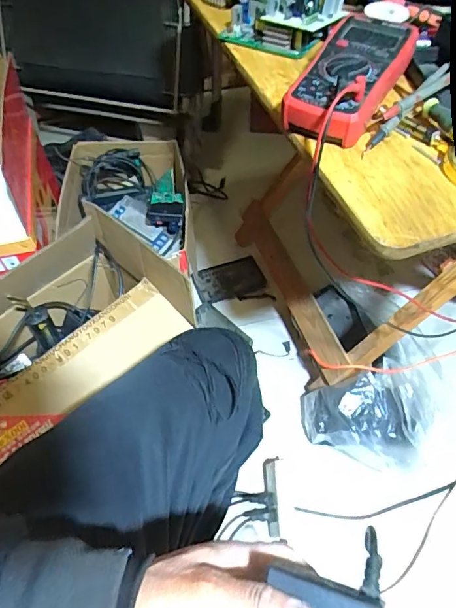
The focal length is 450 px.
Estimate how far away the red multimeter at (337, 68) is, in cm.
48.8
